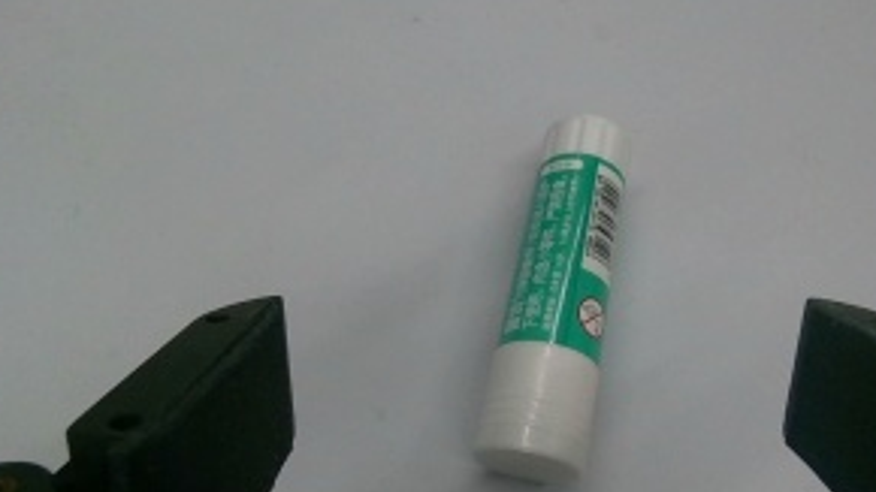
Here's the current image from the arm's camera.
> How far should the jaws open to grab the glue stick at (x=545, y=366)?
22 mm
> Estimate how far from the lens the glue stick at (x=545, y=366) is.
147 mm
